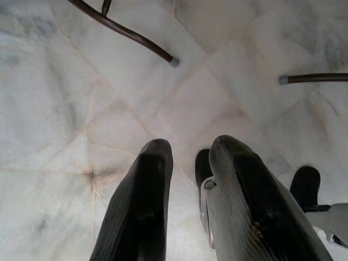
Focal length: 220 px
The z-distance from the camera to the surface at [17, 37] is 29.2 inches.
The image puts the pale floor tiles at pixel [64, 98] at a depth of 28.3 inches.
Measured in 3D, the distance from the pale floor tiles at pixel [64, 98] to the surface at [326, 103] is 32.5 inches.
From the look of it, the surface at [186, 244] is 26.0 inches from the camera.
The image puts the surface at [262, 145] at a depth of 26.5 inches.
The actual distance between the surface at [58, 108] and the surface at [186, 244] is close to 23.0 inches.
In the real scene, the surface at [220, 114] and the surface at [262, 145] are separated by 6.3 inches, point to point.
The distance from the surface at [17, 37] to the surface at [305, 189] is 40.5 inches.
